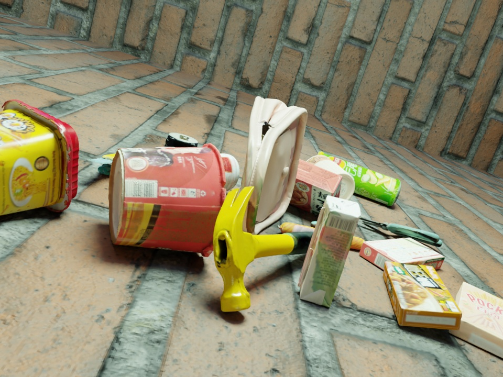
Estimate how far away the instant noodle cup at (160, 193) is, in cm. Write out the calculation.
Opposite edges: (108, 198), (224, 198)
Real size across the view ≈ 13.6 cm
Apparent size = 224 - 108 = 116 px
Focal length ≈ 480 px
Depth = focal length · real size / apparent size = 480 · 13.6 / 116 = 56.3 cm
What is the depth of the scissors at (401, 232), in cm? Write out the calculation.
Opposite edges: (360, 219), (442, 241)
Real size across the view ≈ 16.5 cm
Apparent size = √((442 - 360)² + (241 - 219)²) = 85 px
Depth = focal length · real size / apparent size = 480 · 16.5 / 85 = 93.2 cm
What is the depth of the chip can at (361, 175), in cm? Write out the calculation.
Opposite edges: (317, 153), (400, 184)
Real size across the view ≈ 21.8 cm
Apparent size = √((400 - 317)² + (184 - 153)²) = 89 px
Depth = focal length · real size / apparent size = 480 · 21.8 / 89 = 117.6 cm
